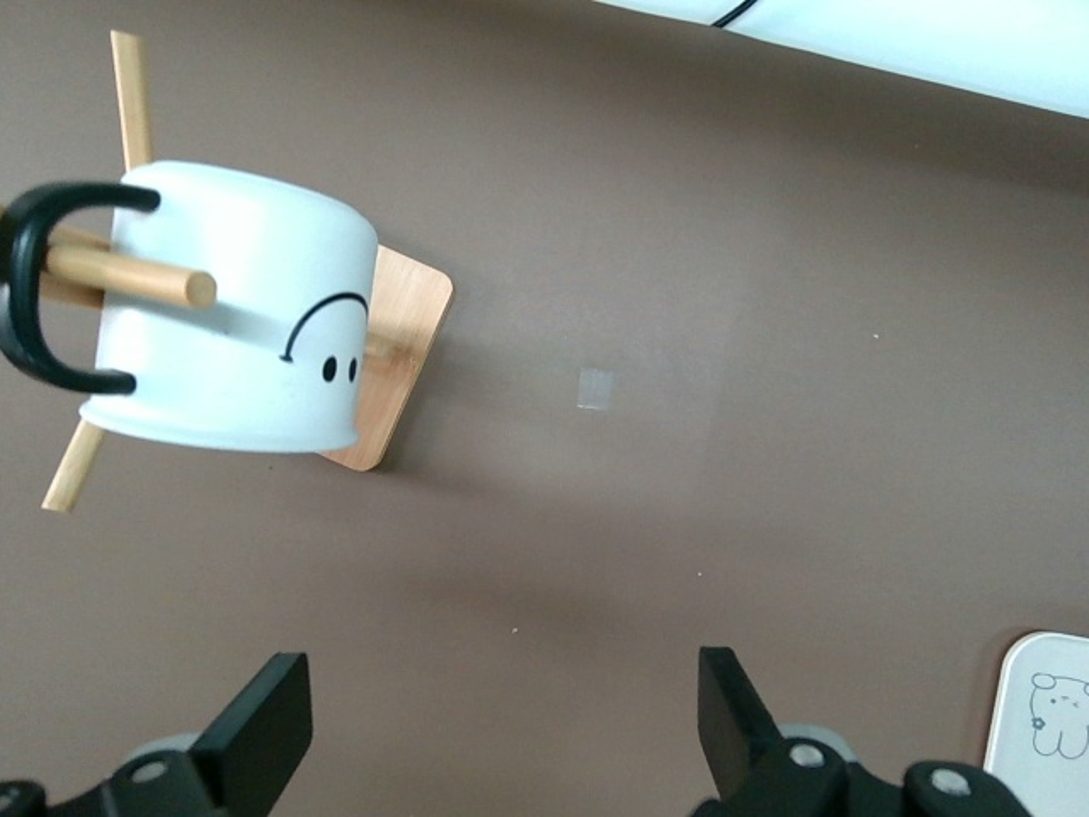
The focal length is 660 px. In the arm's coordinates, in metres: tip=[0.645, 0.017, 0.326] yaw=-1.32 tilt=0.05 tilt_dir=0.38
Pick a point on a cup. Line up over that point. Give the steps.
Cup: at (256, 373)
Spot straight below the gripper: (540, 481)
Error right in the image ~ -0.085 m
Error up in the image ~ 0.075 m
Image right, in the arm's axes = (cos(yaw), sin(yaw)) = (cos(-1.32), sin(-1.32)) = (0.248, -0.969)
Image up, in the arm's axes = (-sin(yaw), cos(yaw)) = (0.969, 0.248)
Move = error right * image right + error up * image up = -0.085 * (0.248, -0.969) + 0.075 * (0.969, 0.248) = (0.052, 0.101) m
Goal = tip + move = (0.645, 0.017) + (0.052, 0.101) = (0.697, 0.118) m
Length of the move = sqrt(0.052**2 + 0.101**2) = 0.114 m
Lined up before moving (within 0.02 m)? 0.114 >= 0.02, so no
